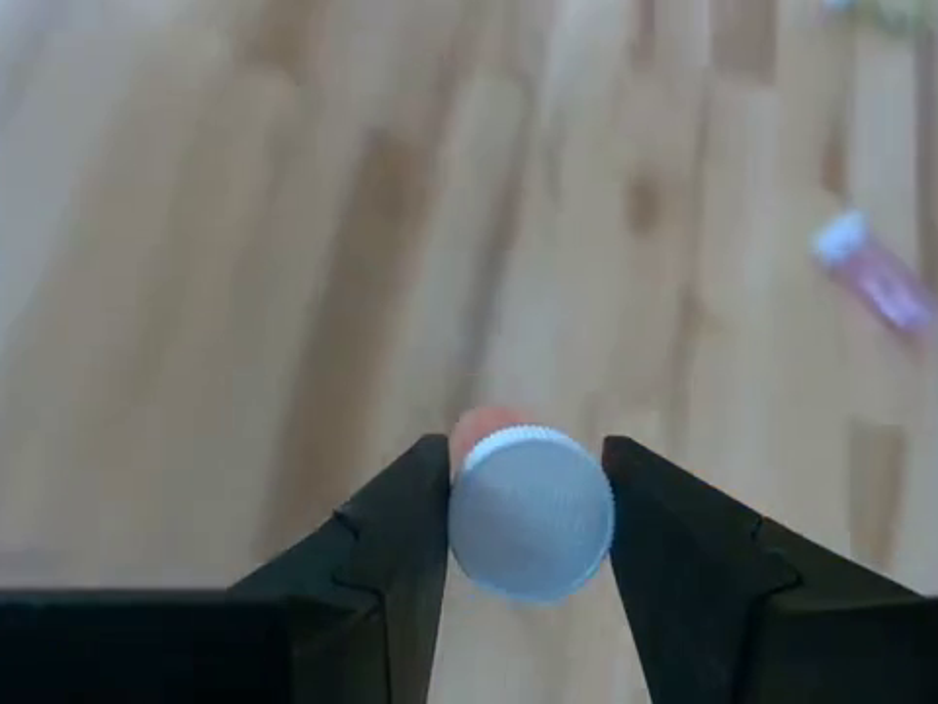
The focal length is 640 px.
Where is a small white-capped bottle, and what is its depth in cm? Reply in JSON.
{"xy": [528, 511], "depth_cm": 9.5}
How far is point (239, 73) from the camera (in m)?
0.334
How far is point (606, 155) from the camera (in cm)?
34.2
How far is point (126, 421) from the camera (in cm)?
27.3
